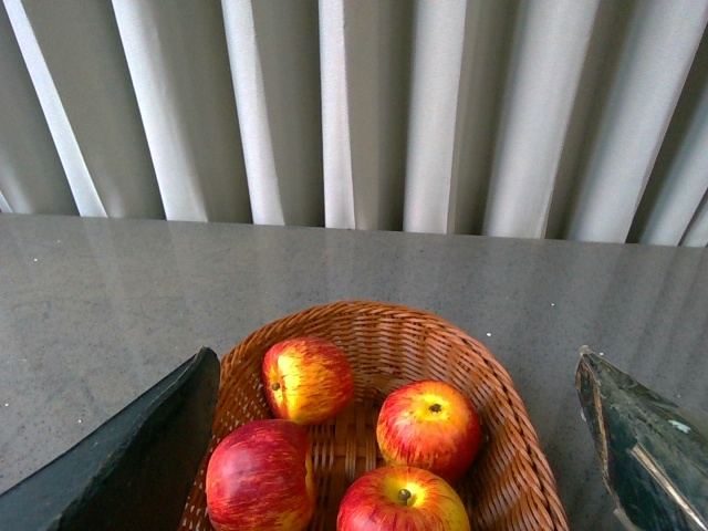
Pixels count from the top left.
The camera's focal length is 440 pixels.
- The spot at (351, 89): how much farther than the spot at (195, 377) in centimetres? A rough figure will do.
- 47 centimeters.
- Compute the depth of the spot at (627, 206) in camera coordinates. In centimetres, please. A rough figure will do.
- 63 centimeters.
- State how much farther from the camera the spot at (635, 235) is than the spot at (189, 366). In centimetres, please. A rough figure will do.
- 59 centimeters.
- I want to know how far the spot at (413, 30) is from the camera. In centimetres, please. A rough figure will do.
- 55 centimeters.
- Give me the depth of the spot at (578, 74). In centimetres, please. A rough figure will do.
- 54 centimeters.
